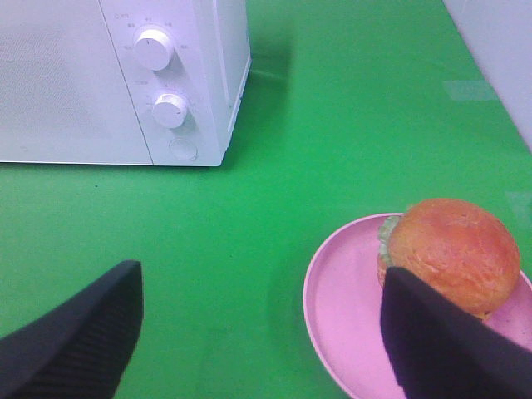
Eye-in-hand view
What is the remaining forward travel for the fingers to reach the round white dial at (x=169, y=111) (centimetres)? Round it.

About 36 centimetres.

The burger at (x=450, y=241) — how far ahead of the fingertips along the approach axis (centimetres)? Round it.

Close to 19 centimetres.

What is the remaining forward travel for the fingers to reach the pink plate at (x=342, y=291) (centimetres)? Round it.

I'd say 24 centimetres.

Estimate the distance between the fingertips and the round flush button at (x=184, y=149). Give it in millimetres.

I'd put it at 421 millimetres.

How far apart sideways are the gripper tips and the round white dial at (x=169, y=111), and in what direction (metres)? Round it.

Looks like 0.10 metres to the left.

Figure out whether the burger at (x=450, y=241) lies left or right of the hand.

I'd say right.

